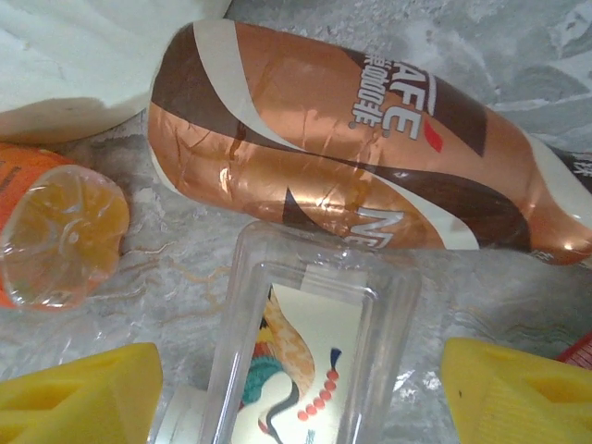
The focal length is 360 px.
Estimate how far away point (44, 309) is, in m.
0.14
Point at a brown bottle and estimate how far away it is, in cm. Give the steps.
Pixel: (276, 127)
Opposite edges: (354, 242), (399, 62)
Apparent size = √((399 − 354)² + (242 − 62)²) = 186 px
Real size ≈ 5.2 cm
Distance from the camera = focal length × real size ÷ apparent size = 360 × 5.2 ÷ 186 = 10.1 cm
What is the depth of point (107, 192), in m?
0.15
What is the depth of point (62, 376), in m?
0.07
